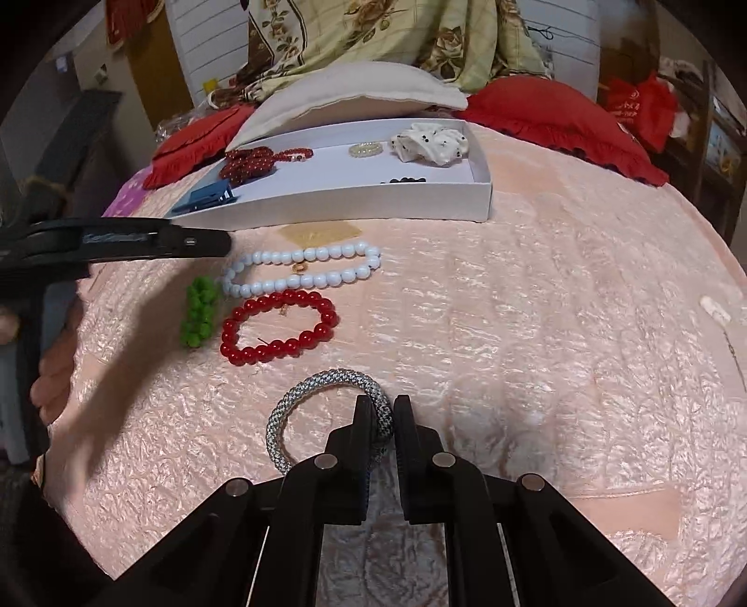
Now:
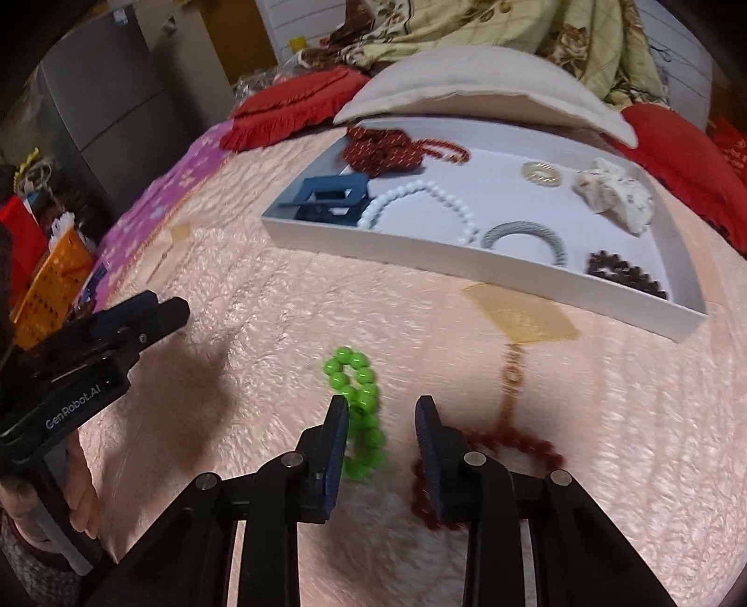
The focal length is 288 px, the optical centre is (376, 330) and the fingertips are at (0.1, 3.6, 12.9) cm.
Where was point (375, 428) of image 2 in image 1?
[206, 313]
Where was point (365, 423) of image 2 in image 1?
[201, 313]
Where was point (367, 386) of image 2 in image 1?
[207, 296]
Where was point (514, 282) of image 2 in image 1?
[313, 216]
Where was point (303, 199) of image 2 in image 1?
[187, 204]
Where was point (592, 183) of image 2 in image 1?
[395, 139]
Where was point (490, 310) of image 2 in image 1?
[293, 236]
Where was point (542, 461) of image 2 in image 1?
[317, 311]
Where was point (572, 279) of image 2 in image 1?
[355, 193]
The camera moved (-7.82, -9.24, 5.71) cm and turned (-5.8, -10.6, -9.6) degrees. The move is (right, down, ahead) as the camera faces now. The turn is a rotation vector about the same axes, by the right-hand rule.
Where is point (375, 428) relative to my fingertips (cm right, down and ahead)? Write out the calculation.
In image 1: (206, 313)
Lens distortion: large, but it has little effect on this depth
Without the rotation = (206, 313) rotated by (5.8, 10.6, 9.6) degrees = (276, 264)
Disparity in y = 264 − 428 = -164 px
Pixels from centre = 264 − 330 = -66 px
Depth = (focal length × move down − pixels from centre × move ahead) ÷ disparity = (288 × (-9.24) − (-66) × 5.71) ÷ (-164) = (-2661.12 − (-376.86)) ÷ (-164) = -2284.26 ÷ (-164) = 13.9 cm
Right of the camera ≈ -0.1 cm
Down from the camera ≈ 4.9 cm
Offset = (right, down, depth) − fingertips = (-0.1, 4.9, 13.9) − (0.1, 3.6, 12.9) = (-0.2, 1.3, 1.0) cm
If I closed now, would that point be between the fingertips? maybe
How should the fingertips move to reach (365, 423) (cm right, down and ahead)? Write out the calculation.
In image 1: (201, 313)
Lens distortion: large, but it has little effect on this depth
Without the rotation = (201, 313) rotated by (5.8, 10.6, 9.6) degrees = (272, 263)
Disparity in y = 263 − 423 = -160 px
Pixels from centre = 263 − 330 = -67 px
Depth = (focal length × move down − pixels from centre × move ahead) ÷ disparity = (288 × (-9.24) − (-67) × 5.71) ÷ (-160) = (-2661.12 − (-382.57)) ÷ (-160) = -2278.55 ÷ (-160) = 14.2 cm
Right of the camera ≈ -0.6 cm
Down from the camera ≈ 4.8 cm
Offset = (right, down, depth) − fingertips = (-0.6, 4.8, 14.2) − (0.1, 3.6, 12.9) = (-0.7, 1.2, 1.3) cm
If I closed now, would that point be between the fingertips? maybe
